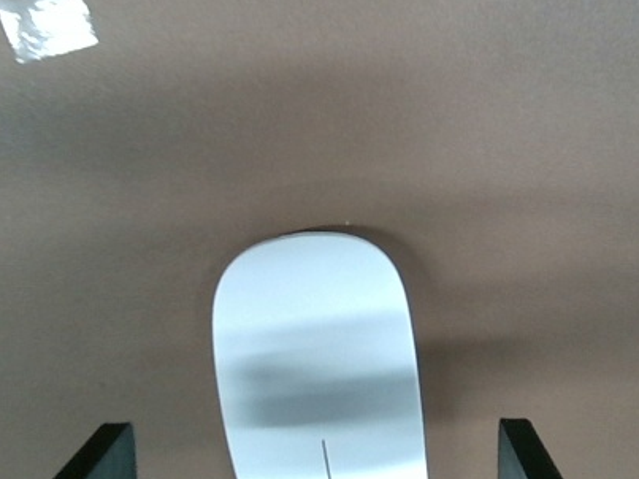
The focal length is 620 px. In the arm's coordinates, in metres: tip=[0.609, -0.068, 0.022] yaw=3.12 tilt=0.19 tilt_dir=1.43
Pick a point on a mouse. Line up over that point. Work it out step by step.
Mouse: pixel (313, 329)
Where the gripper would land: (324, 394)
Gap right in the picture ≈ -0.003 m
Gap up in the picture ≈ 0.020 m
Picture right, in the arm's axes = (cos(yaw), sin(yaw)) = (cos(3.12), sin(3.12)) = (-1.000, 0.022)
Picture up, in the arm's axes = (-sin(yaw), cos(yaw)) = (-0.022, -1.000)
Move = gap right × picture right + gap up × picture up = -0.003 × (-1.000, 0.022) + 0.020 × (-0.022, -1.000) = (0.003, -0.020) m
Goal = tip + move = (0.609, -0.068) + (0.003, -0.020) = (0.612, -0.088) m
Distance to move = √(0.003² + (-0.020)²) = 0.02022 m
Lined up before the move (within 0.02 m)? 0.02022 ≥ 0.02, so no
